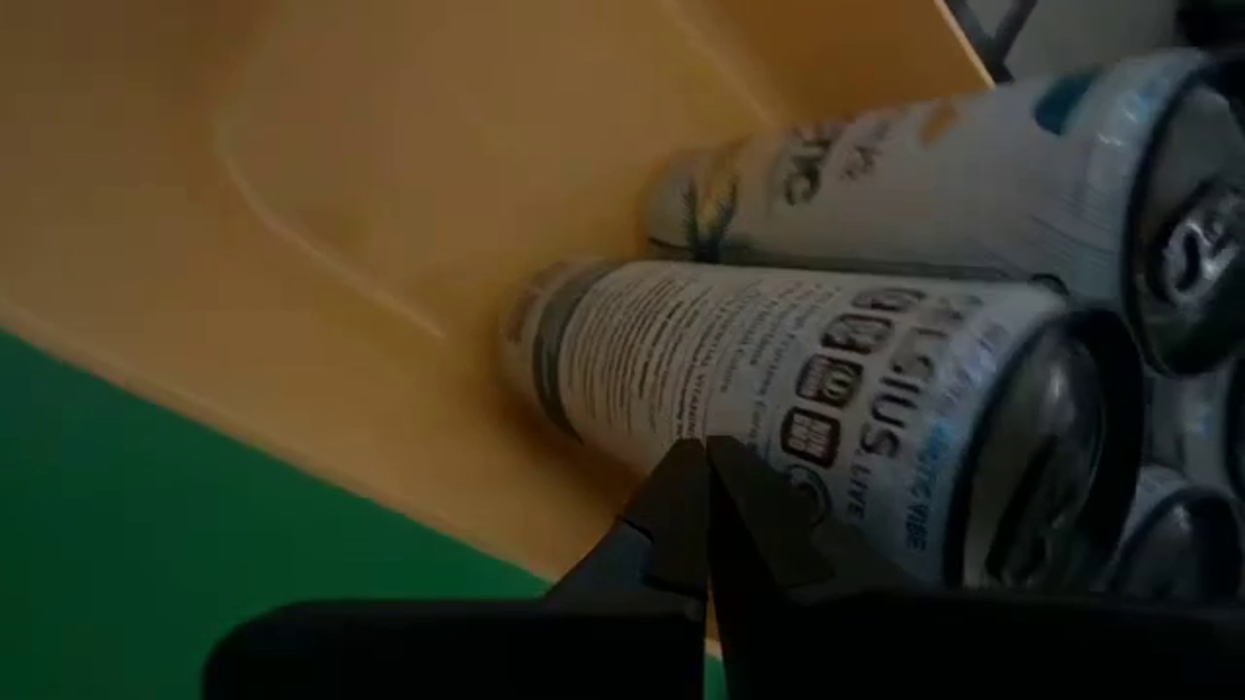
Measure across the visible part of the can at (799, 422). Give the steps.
Physical size ~ 13.6 cm
Edge pixels: (535, 405), (1140, 444)
Size in pixels = sqrt((1140 - 535)**2 + (444 - 405)**2) = 606 px
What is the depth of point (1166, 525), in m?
0.123
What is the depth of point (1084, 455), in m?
0.098
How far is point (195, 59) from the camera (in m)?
0.166
